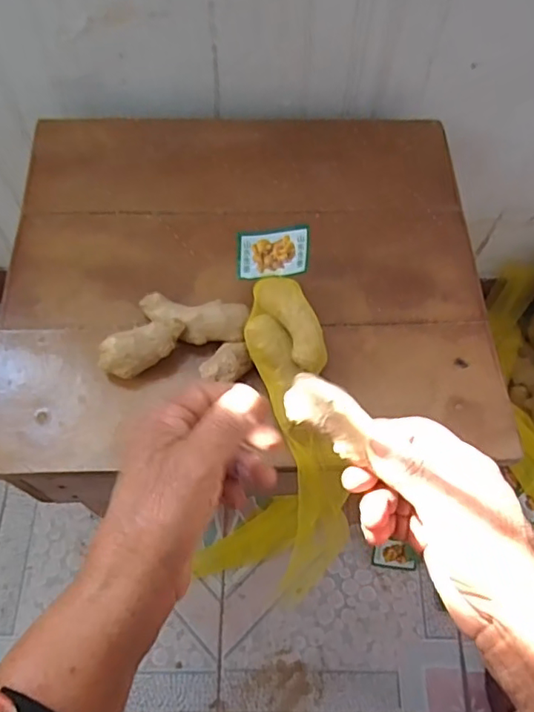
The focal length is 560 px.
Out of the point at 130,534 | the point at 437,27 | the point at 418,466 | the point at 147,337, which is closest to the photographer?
the point at 130,534

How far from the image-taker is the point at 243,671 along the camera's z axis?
692 millimetres

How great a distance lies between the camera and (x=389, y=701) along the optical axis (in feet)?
2.224

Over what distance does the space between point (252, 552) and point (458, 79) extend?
1.978ft

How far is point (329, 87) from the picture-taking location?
1.825ft

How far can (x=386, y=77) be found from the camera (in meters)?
0.549

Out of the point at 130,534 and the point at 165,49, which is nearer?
the point at 130,534

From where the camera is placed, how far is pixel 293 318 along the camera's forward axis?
40.1 cm

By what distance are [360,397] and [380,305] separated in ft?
0.277

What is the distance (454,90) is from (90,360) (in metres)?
0.438

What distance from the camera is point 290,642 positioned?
27.82 inches

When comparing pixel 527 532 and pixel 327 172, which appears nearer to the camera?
pixel 527 532

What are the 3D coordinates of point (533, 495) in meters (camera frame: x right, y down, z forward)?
(0.355, 0.186, 0.751)

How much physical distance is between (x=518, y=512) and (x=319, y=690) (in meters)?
0.532

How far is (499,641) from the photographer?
0.263 meters

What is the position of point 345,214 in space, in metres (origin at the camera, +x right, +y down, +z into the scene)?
(0.071, -0.127, 0.505)

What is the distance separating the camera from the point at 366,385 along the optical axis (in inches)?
17.09

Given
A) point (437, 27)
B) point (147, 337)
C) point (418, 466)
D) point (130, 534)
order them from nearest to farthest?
point (130, 534), point (418, 466), point (147, 337), point (437, 27)

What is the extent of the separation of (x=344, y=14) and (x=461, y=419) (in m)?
0.364

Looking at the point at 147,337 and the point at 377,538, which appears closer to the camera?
the point at 377,538

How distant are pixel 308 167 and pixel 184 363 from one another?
0.754ft

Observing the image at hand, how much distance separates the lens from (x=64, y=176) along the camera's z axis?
1.667 ft

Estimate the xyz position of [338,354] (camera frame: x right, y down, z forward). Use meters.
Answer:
(0.057, -0.001, 0.447)
